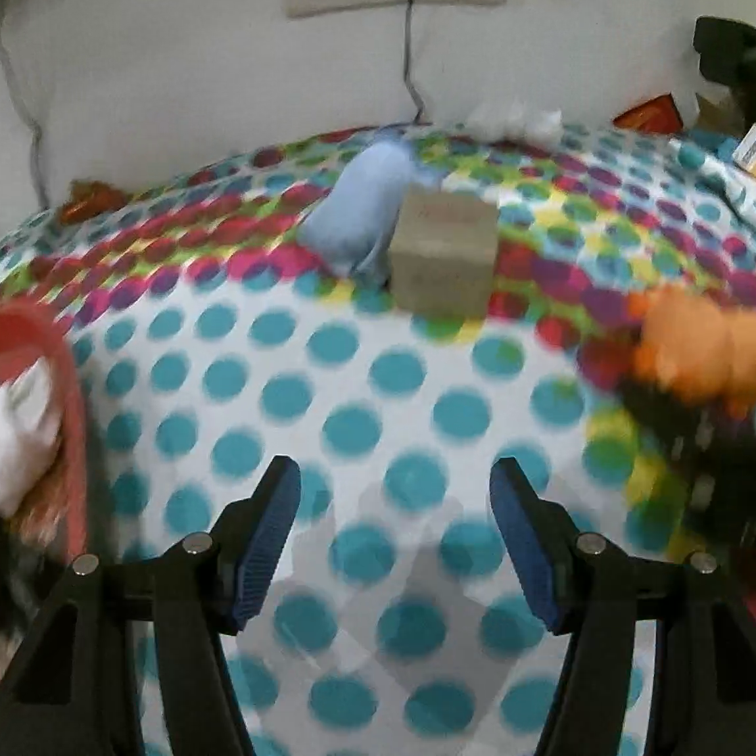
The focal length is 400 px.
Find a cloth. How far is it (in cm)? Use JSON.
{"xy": [364, 210], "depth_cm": 18.1}
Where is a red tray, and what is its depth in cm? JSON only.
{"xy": [66, 375], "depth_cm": 14.1}
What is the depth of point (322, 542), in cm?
13.8
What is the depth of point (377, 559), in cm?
13.4
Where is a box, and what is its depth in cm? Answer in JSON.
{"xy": [442, 263], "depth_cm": 16.3}
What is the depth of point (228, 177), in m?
0.286
